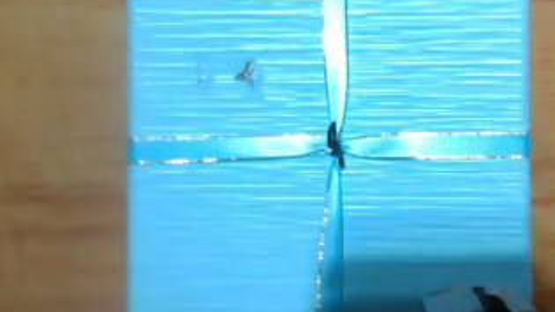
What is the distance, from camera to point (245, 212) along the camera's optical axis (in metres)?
0.298

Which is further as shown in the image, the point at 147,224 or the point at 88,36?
the point at 88,36

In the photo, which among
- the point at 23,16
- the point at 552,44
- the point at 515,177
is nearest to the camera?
the point at 515,177

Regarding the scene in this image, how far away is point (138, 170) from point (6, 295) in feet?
0.421

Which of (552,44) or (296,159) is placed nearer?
(296,159)

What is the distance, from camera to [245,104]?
11.69 inches

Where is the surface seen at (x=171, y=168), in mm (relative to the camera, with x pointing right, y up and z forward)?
(-39, -4, 299)

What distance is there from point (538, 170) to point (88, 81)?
21.3 cm

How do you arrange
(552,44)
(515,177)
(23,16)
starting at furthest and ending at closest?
(23,16) → (552,44) → (515,177)

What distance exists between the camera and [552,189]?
1.185 ft

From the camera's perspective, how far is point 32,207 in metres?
0.384

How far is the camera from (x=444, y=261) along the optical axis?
29.2 cm

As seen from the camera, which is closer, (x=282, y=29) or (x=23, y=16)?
(x=282, y=29)

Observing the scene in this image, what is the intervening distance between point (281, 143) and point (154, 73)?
0.054m

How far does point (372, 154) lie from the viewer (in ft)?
0.960

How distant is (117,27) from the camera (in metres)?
0.379

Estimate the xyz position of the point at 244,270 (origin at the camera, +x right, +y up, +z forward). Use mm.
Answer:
(-12, -42, 298)

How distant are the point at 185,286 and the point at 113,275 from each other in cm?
9.2

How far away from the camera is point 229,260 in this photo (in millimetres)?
298

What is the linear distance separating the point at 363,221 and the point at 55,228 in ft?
0.533

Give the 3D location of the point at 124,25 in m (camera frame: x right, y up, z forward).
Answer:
(-0.072, 0.061, 0.378)

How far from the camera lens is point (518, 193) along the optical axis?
288 mm

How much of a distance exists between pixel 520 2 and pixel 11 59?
9.26 inches
